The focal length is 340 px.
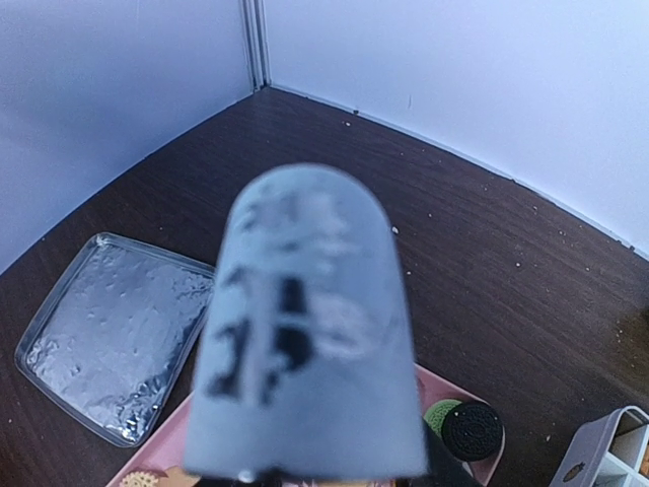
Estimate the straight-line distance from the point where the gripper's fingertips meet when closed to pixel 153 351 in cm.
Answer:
23.4

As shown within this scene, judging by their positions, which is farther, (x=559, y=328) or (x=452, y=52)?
(x=452, y=52)

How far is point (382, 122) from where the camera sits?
521mm

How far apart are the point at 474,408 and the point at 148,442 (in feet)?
0.80

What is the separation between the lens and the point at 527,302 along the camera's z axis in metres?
0.29

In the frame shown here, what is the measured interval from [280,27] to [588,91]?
0.49 meters

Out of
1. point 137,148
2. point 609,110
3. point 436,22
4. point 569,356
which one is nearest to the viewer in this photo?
point 569,356

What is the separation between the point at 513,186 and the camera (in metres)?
0.40

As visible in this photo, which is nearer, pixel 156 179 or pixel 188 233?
pixel 188 233

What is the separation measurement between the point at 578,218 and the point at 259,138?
452 millimetres

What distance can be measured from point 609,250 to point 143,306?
535 mm

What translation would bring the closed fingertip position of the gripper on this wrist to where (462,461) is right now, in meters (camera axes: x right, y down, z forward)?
(0.092, 0.099, 0.102)

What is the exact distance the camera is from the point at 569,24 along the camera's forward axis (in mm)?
265

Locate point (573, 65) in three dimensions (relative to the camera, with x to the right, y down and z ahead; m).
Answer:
(0.282, -0.202, 0.292)

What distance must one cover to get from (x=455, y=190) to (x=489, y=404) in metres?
0.25

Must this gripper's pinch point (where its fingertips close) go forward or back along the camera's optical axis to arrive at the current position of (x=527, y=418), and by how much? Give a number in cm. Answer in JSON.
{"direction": "forward", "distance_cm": 13.1}

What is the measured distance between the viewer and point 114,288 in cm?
30.3

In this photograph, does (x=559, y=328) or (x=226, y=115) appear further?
(x=226, y=115)

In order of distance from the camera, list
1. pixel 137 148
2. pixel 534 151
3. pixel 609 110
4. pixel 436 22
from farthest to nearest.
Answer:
pixel 137 148
pixel 534 151
pixel 436 22
pixel 609 110

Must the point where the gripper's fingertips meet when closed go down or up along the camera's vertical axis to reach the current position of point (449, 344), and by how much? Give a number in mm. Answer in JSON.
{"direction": "down", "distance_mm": 33}

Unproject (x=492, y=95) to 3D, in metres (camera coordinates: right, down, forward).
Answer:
(0.212, -0.189, 0.388)

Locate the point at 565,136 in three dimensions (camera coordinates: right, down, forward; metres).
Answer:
(0.299, -0.132, 0.352)

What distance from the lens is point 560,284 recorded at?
30.6 cm

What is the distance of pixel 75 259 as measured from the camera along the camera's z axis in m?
0.31

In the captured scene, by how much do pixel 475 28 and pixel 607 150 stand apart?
0.738 ft

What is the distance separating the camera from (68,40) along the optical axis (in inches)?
11.94

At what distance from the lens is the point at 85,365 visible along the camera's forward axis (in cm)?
24.7
